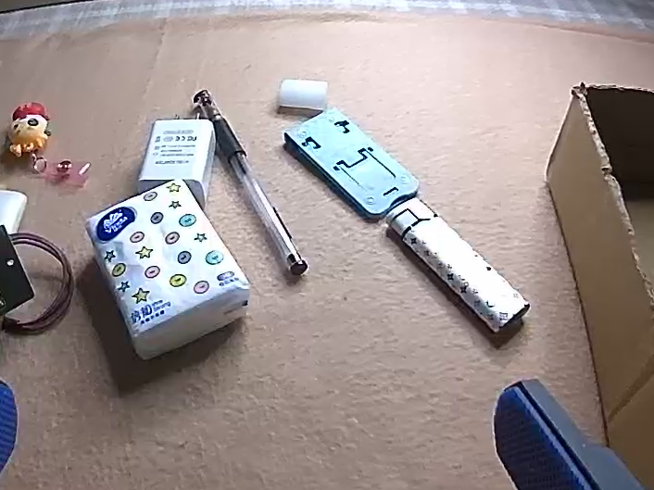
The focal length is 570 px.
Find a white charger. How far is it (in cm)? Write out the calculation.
Location: (177, 149)
Endpoints: (144, 151), (213, 162)
Apparent span = √((213 − 144)² + (162 − 151)²) = 70 px
Actual span ≈ 3.8 cm
Distance from the camera = focal length × actual span / apparent span = 570 × 3.8 / 70 = 30.9 cm
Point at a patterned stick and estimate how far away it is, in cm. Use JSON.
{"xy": [455, 267], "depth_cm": 25.5}
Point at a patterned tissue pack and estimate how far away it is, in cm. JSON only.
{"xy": [169, 267], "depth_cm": 24.5}
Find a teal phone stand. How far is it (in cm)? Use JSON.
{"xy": [350, 167], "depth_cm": 30.8}
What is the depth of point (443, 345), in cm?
24.1
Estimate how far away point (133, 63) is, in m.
0.398
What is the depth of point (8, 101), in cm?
38.5
